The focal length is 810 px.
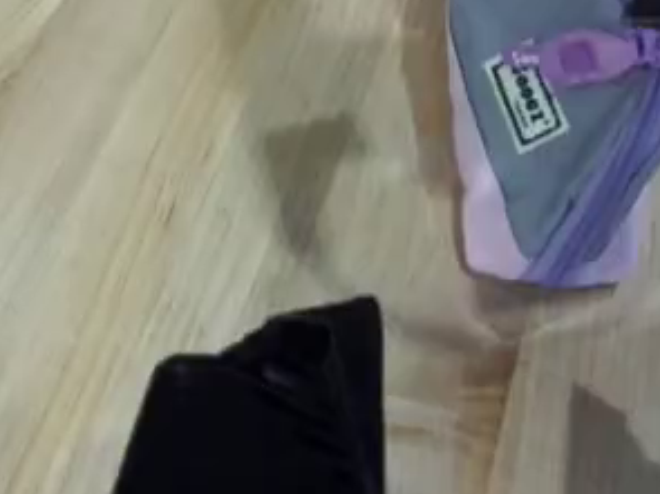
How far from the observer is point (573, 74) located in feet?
0.919

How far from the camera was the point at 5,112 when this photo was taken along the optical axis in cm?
33.4

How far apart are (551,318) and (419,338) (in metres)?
0.054

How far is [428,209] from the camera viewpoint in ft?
1.091

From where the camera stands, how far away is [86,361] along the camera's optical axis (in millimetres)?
296

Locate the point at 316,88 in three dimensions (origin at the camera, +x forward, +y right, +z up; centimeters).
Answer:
(35.2, -0.5, 6.8)

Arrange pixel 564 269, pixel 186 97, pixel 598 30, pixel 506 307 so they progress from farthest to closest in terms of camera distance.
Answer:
pixel 186 97
pixel 506 307
pixel 564 269
pixel 598 30

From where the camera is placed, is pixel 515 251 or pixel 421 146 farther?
pixel 421 146

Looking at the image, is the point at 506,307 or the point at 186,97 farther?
the point at 186,97

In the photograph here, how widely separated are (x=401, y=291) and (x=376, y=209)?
0.037 meters

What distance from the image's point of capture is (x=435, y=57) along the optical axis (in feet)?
1.194

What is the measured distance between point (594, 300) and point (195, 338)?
157 millimetres

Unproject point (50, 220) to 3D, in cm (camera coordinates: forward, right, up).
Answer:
(31.7, -10.6, 1.0)

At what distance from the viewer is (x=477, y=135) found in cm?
31.0

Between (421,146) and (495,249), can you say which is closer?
(495,249)

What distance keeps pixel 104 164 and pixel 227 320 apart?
0.082 metres

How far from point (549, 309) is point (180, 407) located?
0.217 meters

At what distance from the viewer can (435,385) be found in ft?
0.992

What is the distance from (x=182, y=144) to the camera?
0.335 metres

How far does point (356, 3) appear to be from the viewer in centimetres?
37.2

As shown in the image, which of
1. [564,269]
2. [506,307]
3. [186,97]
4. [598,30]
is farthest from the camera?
[186,97]

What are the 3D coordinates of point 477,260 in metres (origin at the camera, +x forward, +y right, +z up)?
(0.312, 0.057, -0.005)

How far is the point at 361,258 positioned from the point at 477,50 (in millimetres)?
92
